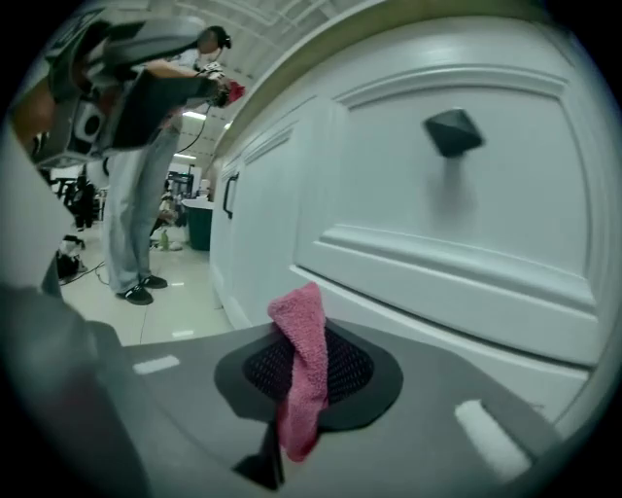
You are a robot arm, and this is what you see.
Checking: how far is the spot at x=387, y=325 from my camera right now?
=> About 8.9 cm
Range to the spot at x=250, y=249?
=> About 26.1 cm
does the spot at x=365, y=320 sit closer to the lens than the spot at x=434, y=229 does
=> No
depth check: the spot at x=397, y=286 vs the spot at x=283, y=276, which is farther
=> The spot at x=283, y=276
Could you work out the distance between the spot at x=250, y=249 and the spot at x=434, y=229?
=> About 26.7 cm
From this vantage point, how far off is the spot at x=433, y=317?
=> About 7.0 cm
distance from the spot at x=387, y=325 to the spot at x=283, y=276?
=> About 12.9 cm
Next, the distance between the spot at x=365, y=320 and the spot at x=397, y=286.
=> About 3.5 cm
